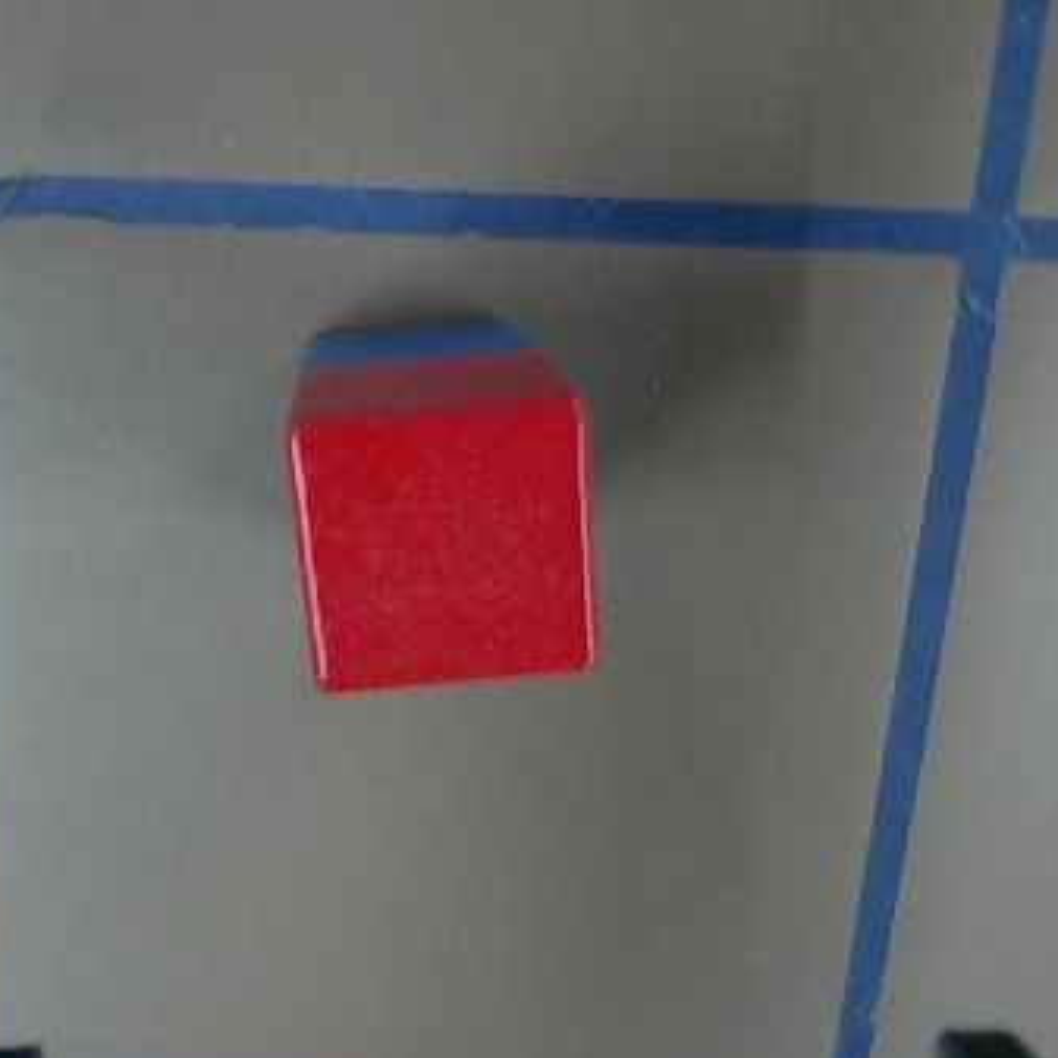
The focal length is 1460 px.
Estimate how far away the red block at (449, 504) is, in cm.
24.5
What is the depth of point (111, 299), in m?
0.322
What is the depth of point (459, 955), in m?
0.377
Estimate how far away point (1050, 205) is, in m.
0.319
